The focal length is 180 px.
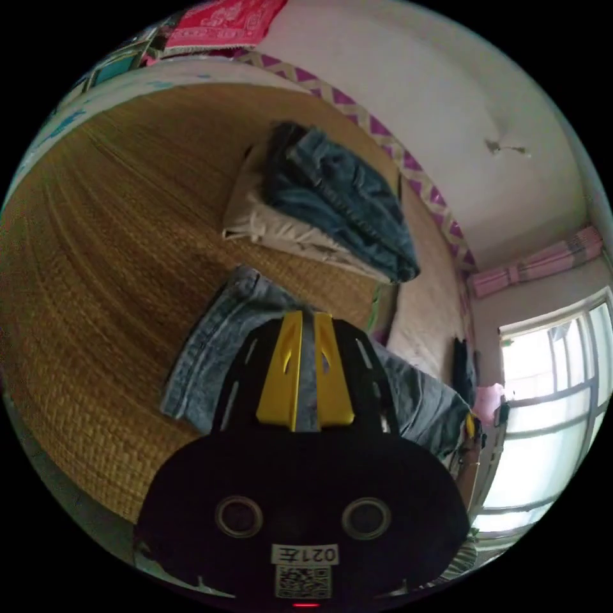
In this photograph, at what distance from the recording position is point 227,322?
0.220m

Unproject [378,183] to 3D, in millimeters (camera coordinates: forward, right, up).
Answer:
(423, 195, 369)

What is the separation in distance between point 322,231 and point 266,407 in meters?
0.309

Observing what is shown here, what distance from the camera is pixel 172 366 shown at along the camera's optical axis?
0.180 meters

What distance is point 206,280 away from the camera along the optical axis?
22.9 cm

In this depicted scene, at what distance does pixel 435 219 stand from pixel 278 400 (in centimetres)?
230.1

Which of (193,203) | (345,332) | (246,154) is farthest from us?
(246,154)

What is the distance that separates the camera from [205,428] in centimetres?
17.1

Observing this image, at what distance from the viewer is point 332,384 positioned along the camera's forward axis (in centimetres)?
7.4

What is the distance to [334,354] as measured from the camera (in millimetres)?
88

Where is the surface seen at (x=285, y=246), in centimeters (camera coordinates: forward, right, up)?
(29.5, -4.4, 11.1)

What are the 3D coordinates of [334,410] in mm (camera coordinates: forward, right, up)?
(64, 9, -38)

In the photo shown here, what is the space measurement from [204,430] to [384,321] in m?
0.456

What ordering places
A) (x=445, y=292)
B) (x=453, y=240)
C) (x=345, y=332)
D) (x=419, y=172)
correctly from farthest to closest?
(x=453, y=240) → (x=419, y=172) → (x=445, y=292) → (x=345, y=332)

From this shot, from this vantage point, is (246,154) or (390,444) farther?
(246,154)

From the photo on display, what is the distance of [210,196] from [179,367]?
0.282 m

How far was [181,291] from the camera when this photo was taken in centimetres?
20.6

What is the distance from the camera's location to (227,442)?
0.047m

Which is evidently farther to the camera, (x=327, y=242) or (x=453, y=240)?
(x=453, y=240)

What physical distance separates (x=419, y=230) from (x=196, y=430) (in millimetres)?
1296

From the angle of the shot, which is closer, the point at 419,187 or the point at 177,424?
the point at 177,424

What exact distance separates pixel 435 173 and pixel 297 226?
1.946m

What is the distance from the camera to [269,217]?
0.819ft
